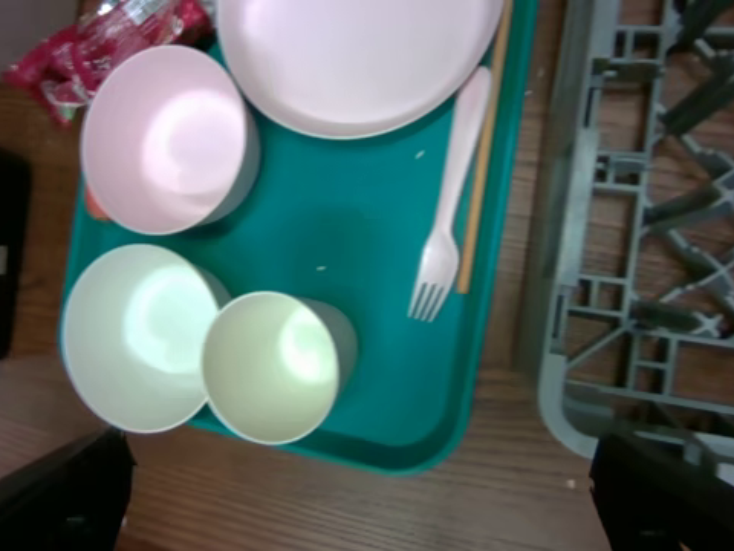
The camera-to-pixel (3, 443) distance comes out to 40 cm.
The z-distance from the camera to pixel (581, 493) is 30 cm.
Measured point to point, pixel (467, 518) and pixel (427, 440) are 6 cm apart.
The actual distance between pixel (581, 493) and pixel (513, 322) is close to 11 cm.
